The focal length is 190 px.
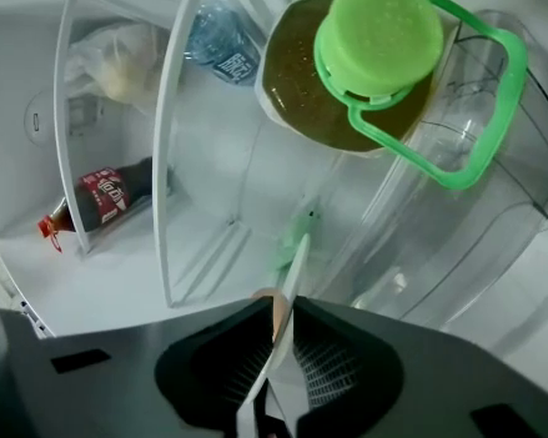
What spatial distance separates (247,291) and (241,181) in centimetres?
24.7

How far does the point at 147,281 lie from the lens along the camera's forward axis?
29.3 cm

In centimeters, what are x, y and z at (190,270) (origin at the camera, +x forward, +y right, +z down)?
(34.2, -16.0, 9.9)

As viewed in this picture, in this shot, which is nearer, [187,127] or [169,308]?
[169,308]

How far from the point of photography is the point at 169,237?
0.386 metres

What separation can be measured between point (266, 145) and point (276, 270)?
10.51 inches

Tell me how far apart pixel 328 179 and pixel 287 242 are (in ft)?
0.457

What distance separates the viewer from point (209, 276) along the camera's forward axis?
34.4cm

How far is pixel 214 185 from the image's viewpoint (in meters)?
0.462

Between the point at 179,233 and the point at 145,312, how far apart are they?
191mm

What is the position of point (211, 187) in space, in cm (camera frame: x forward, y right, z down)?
(46.8, -16.0, -7.9)

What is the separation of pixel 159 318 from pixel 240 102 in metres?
0.423

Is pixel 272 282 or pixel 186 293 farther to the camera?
pixel 272 282

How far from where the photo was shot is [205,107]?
1.219ft

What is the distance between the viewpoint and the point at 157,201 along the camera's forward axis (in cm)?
16.5

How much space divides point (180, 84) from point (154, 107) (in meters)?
0.080

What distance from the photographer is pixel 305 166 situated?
0.383 meters

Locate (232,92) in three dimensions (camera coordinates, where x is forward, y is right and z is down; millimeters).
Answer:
(344, -89, -262)

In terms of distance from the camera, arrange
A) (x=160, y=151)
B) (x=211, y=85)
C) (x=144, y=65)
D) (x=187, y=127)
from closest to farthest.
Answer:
(x=160, y=151)
(x=144, y=65)
(x=211, y=85)
(x=187, y=127)

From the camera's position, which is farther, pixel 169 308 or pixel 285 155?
pixel 285 155

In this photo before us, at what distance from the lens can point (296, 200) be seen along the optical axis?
0.429m

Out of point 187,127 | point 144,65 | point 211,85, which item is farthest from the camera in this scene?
point 187,127

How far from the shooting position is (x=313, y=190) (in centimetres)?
38.9
